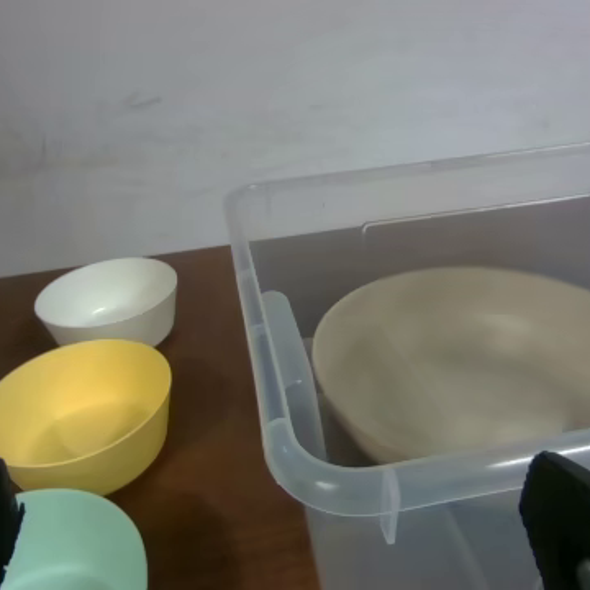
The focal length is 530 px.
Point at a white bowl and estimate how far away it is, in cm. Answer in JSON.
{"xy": [107, 300], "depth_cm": 49.9}
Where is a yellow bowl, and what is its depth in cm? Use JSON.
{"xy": [71, 417], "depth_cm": 37.3}
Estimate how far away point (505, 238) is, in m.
0.412
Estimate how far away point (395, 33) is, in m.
0.558
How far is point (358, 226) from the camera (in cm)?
39.0
